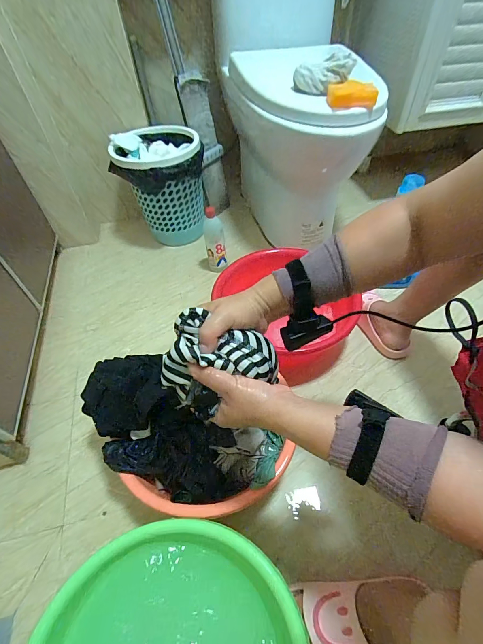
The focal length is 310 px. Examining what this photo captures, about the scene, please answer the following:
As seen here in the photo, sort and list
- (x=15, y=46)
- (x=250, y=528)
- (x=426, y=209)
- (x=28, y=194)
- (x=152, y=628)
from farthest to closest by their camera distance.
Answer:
1. (x=28, y=194)
2. (x=15, y=46)
3. (x=250, y=528)
4. (x=152, y=628)
5. (x=426, y=209)

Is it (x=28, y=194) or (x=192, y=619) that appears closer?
(x=192, y=619)

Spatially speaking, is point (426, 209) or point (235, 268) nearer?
point (426, 209)

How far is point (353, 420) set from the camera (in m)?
0.29

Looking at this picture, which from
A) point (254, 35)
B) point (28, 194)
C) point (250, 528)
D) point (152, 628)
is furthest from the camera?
point (254, 35)

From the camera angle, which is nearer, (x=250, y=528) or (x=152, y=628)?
(x=152, y=628)

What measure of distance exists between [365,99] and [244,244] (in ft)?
1.77

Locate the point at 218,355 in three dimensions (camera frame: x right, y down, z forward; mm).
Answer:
(-26, 44, 360)

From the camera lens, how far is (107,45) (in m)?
0.95

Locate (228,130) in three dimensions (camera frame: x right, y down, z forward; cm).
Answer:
(-3.7, -63.6, 115.4)

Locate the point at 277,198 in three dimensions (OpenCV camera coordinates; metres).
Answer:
(0.147, -0.452, 1.242)

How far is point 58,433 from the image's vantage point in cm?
69.1

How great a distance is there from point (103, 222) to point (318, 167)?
77.5cm

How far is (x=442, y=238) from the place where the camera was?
35.7 centimetres

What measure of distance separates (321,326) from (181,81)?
0.94 meters

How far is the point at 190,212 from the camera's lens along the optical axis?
1062 mm

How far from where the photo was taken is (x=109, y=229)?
120.3cm

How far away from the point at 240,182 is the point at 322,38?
56.8 cm

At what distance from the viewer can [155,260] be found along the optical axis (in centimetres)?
109.6

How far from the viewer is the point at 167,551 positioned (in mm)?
451

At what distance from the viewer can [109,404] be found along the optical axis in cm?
53.6

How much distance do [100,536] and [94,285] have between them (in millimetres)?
740

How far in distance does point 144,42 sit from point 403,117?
32.33 inches
